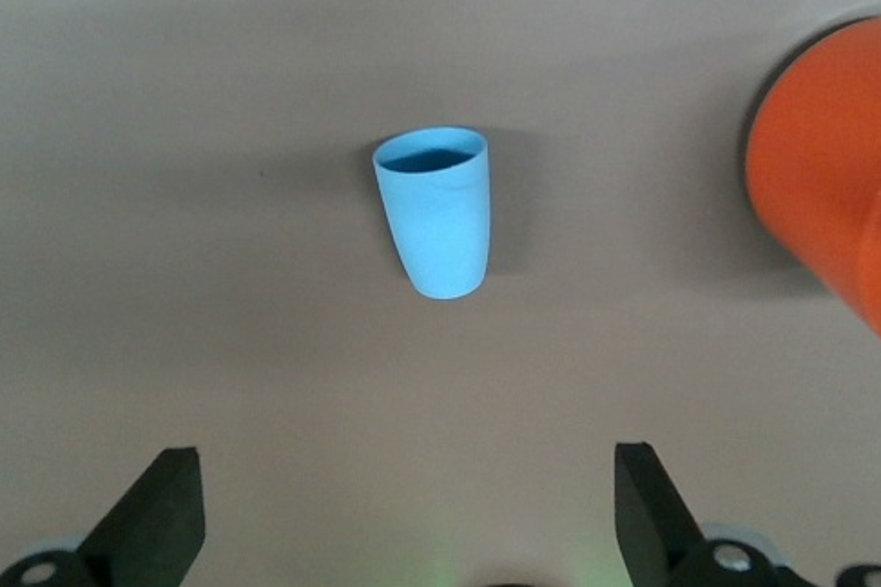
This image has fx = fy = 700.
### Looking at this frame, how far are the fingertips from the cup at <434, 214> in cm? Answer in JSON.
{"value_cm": 29.8}

